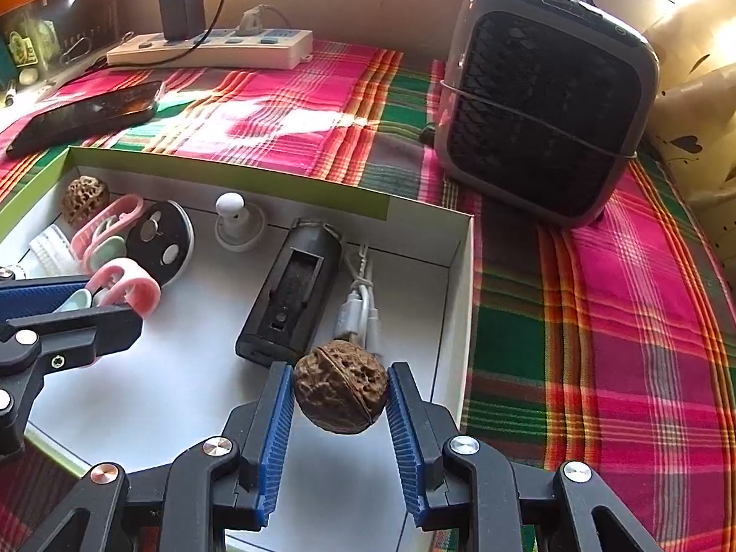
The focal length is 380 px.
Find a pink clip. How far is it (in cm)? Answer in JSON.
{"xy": [123, 280], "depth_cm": 12.5}
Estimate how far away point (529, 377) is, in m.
0.15
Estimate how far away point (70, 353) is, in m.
0.10
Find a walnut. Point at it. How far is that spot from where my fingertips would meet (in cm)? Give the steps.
Where the fingertips would meet: pixel (338, 383), depth ≈ 12.9 cm
Walnut: pixel (339, 383), depth ≈ 10.7 cm
Forward = object depth − fingertip depth = 10.7 − 12.9 = -2.2 cm
Right of the fingertips ≈ 0.0 cm
Down from the fingertips ≈ -0.6 cm
Distance = √(forward² + right² + down²) = √((-2.2)² + 0.0² + (-0.6)²) = 2.3 cm
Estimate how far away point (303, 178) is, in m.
0.17
